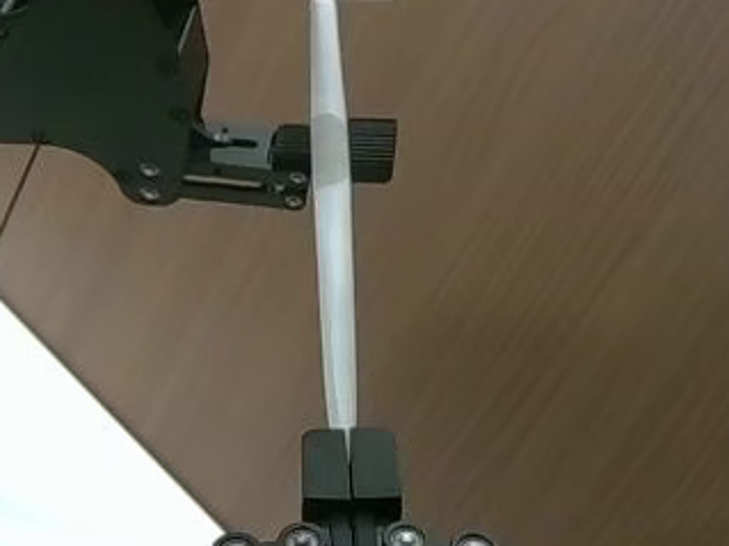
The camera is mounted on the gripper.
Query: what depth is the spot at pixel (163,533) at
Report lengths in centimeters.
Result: 56.1 cm
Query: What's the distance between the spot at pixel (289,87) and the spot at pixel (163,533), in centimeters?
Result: 30.4 cm
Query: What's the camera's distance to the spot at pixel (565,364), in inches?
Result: 18.9 in
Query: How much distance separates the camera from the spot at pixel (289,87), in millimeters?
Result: 604 mm
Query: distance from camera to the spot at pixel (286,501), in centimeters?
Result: 55.0 cm
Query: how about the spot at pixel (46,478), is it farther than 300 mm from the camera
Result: yes
